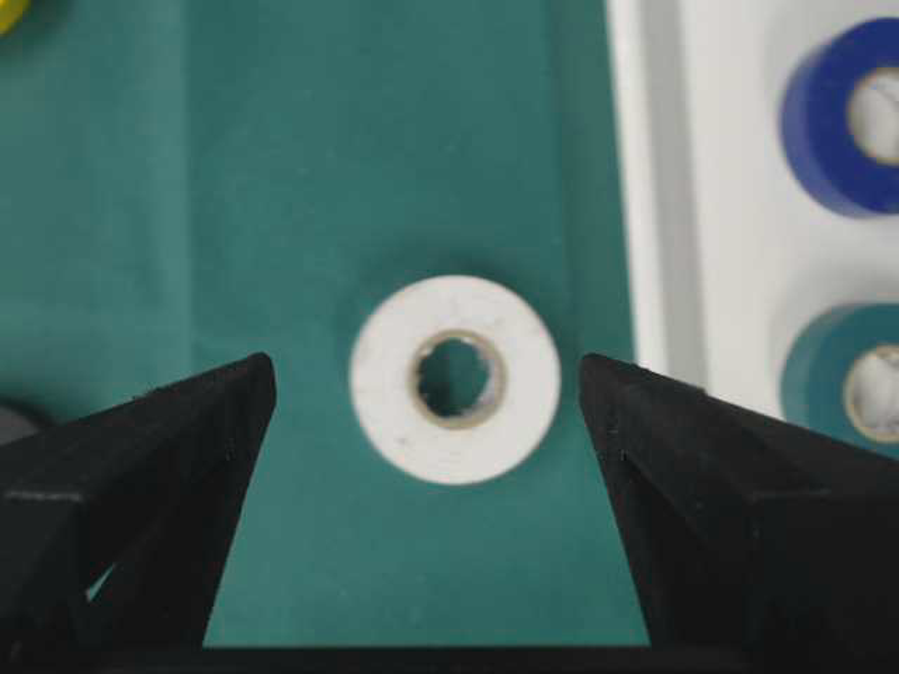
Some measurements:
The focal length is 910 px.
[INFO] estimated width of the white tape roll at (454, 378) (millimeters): 75
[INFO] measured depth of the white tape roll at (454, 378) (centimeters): 34
